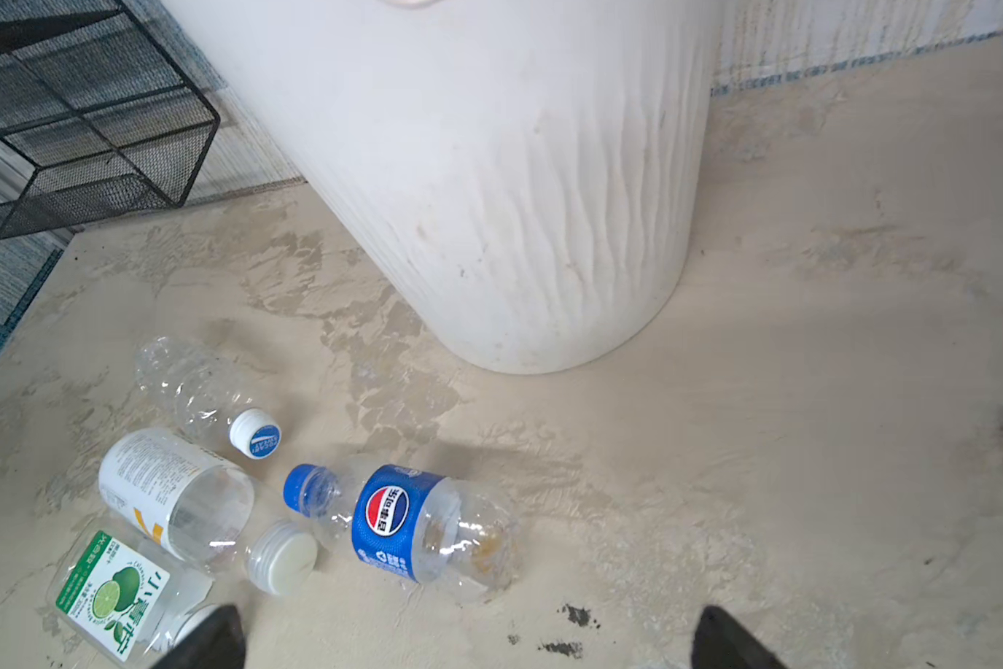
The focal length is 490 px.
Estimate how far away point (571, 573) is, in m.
0.287
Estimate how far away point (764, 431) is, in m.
0.287
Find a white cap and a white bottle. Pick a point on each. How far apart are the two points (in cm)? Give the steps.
White cap: pixel (285, 550), depth ≈ 29.9 cm
White bottle: pixel (193, 502), depth ≈ 33.1 cm
Difference across the image ≈ 7.6 cm
Depth difference = 33.1 - 29.9 = 3.2 cm
Total distance = sqrt(difference across the image^2 + depth difference^2) = sqrt(7.6^2 + 3.2^2) = 8.2 cm
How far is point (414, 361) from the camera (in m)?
0.398
